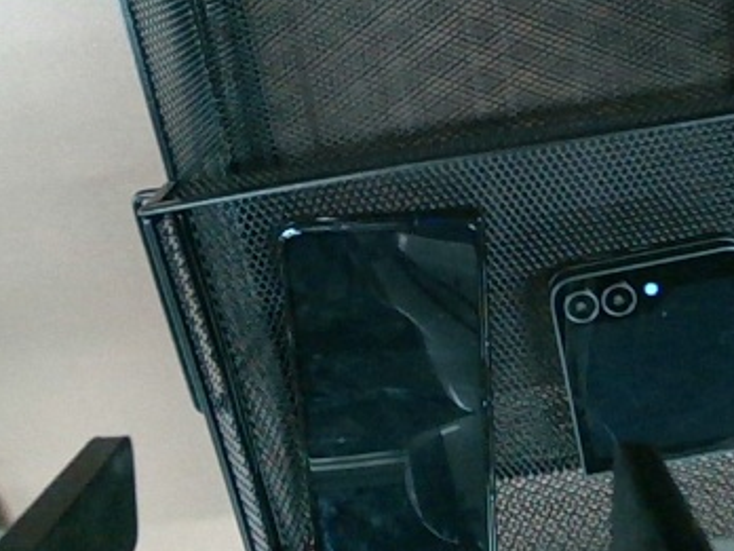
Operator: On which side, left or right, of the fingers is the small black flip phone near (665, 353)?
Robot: Right.
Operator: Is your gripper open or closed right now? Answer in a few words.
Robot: It is open
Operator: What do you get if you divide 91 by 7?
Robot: Dividing 91 by 7 gives 13.
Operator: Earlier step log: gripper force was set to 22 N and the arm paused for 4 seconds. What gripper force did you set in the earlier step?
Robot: The gripper force was set to 22 N.
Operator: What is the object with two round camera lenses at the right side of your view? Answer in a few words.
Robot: A dark phone
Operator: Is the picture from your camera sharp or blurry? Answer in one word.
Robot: Blurry
